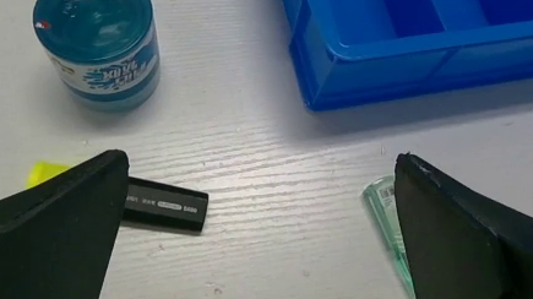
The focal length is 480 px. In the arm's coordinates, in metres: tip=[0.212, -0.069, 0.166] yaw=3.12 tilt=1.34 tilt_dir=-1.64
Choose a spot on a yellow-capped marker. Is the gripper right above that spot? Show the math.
Yellow-capped marker: at (158, 205)
Going straight down, the gripper lands at: (222, 248)
Error right in the image ≈ -0.040 m
Error up in the image ≈ 0.021 m
Image right, in the arm's axes = (cos(yaw), sin(yaw)) = (cos(3.12), sin(3.12)) = (-1.000, 0.022)
Image up, in the arm's axes = (-sin(yaw), cos(yaw)) = (-0.022, -1.000)
Move = error right * image right + error up * image up = -0.040 * (-1.000, 0.022) + 0.021 * (-0.022, -1.000) = (0.040, -0.022) m
New position = tip + move = (0.212, -0.069) + (0.040, -0.022) = (0.252, -0.091) m
Length of the move = sqrt(0.040^2 + (-0.022)^2) = 0.046 m
Lined up (within 0.02 m)? 0.046 >= 0.02, so no
